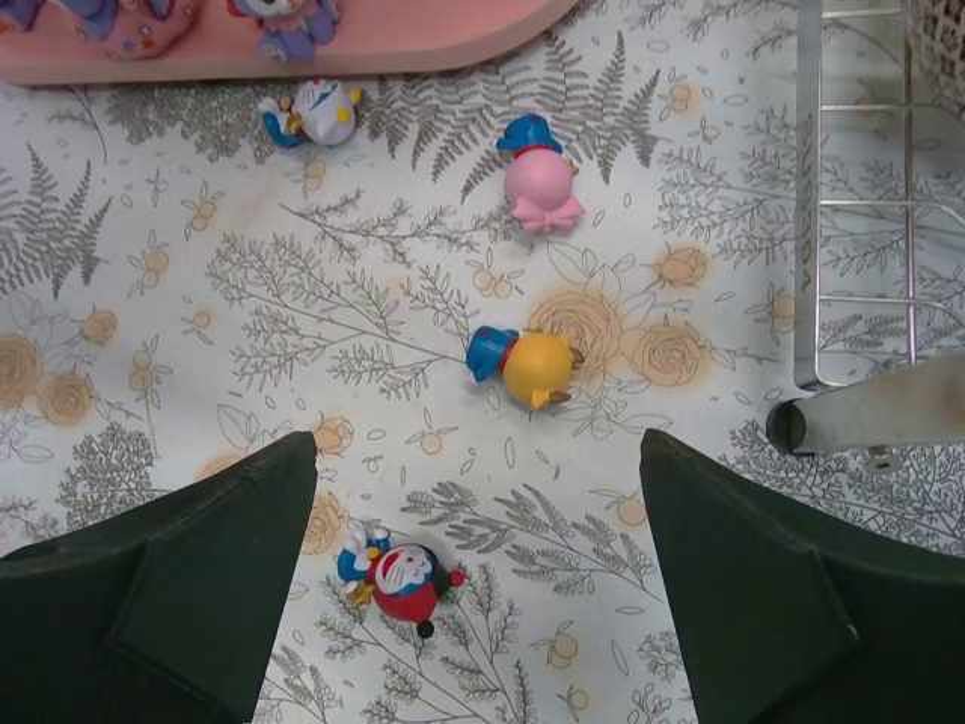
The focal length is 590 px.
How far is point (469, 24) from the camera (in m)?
0.262
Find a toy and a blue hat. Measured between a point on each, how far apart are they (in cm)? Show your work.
Toy: at (537, 184), depth ≈ 24.7 cm
Blue hat: at (528, 131), depth ≈ 25.5 cm
Offset in the image plane ≈ 2.6 cm
Depth offset = 25.5 - 24.7 = 0.8 cm
Distance = √(offset in the image plane² + depth offset²) = √(2.6² + 0.8²) = 2.7 cm
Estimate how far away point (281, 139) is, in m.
0.288
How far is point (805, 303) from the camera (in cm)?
20.5
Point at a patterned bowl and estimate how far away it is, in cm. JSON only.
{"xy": [926, 44], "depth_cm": 19.2}
